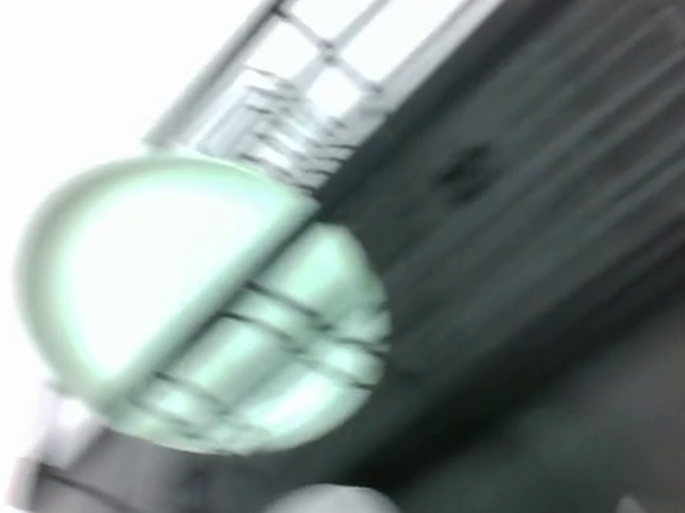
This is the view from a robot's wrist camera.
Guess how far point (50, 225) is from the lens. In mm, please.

447mm

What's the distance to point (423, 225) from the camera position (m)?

0.579m

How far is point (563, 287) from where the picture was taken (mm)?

446mm

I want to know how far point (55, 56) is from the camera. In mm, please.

645mm

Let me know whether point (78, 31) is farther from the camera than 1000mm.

nope

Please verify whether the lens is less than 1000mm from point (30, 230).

yep

